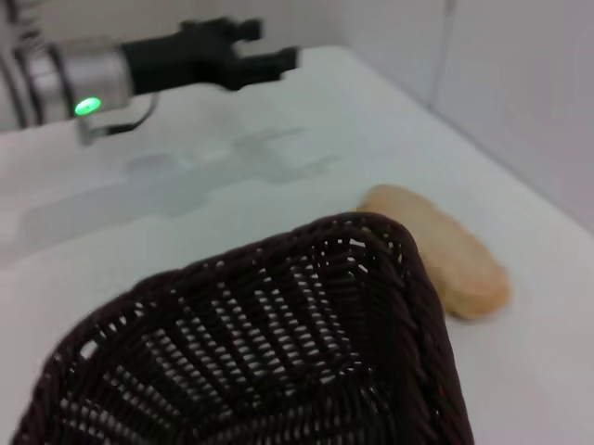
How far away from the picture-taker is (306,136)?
65.0cm

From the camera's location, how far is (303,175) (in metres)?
0.59

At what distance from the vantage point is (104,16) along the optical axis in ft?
3.09

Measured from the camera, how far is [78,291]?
44.8cm

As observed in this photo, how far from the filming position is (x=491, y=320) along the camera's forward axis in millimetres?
449

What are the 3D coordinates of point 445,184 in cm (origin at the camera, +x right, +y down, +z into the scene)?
(15.0, -4.2, 59.4)

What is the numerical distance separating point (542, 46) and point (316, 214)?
25.8 cm

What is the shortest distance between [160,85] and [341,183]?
218 millimetres

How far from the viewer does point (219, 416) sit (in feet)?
1.22

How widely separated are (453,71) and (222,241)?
34.2cm

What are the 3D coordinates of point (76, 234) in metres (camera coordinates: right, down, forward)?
(-0.201, 0.009, 0.502)

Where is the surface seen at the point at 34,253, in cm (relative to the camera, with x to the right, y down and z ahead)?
(-22.7, 2.5, 48.0)

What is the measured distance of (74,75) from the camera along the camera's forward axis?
39.9cm

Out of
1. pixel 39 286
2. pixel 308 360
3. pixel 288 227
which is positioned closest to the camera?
pixel 308 360

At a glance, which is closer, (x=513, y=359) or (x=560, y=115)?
(x=513, y=359)

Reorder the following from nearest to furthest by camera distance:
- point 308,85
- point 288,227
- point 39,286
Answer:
1. point 39,286
2. point 288,227
3. point 308,85

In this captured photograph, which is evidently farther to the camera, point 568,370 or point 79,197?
point 79,197

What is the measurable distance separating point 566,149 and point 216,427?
0.39m

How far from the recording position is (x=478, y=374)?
408 millimetres

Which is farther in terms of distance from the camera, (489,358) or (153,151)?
(153,151)

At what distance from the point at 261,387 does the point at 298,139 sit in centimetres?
33.7

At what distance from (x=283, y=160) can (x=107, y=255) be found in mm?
217

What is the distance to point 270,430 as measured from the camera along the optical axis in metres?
0.37
